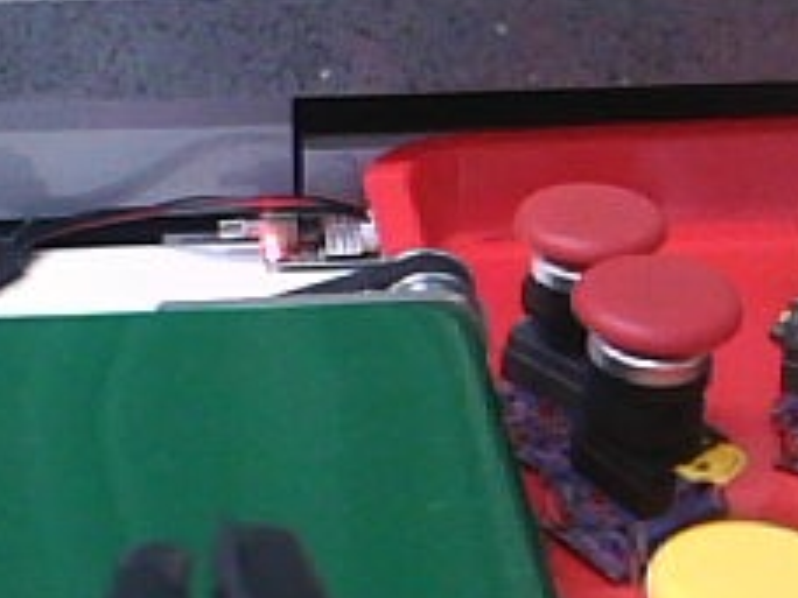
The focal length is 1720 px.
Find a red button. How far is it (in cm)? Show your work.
Position in the image: (649, 302)
Edge pixels: (575, 307), (740, 307)
Size in the image = 740 - 575 = 165 px
Actual size: about 3.7 cm
Distance = focal length * actual size / size in the image = 1720 * 3.7 / 165 = 38.6 cm
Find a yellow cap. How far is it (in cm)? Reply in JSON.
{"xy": [750, 592], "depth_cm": 30.5}
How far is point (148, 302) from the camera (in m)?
0.568
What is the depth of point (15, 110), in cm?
58.4
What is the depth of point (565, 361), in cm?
44.9
